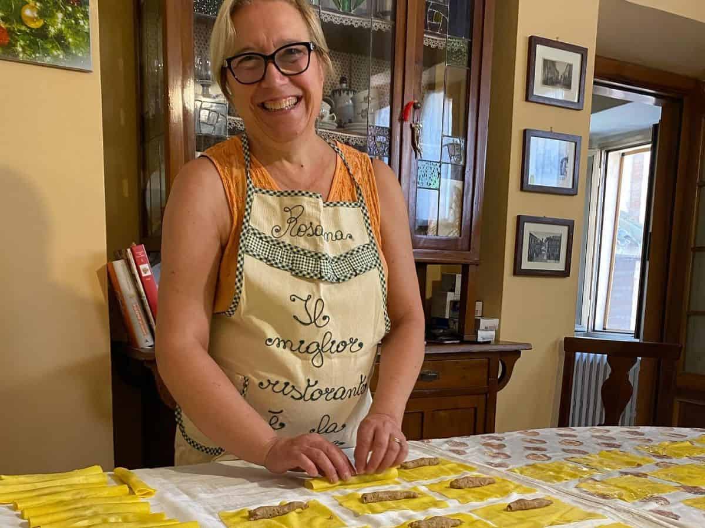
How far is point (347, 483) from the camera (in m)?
0.768
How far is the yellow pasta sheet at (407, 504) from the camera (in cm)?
70.0
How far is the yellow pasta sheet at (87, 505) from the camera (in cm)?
63.8
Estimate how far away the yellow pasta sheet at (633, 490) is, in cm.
84.9
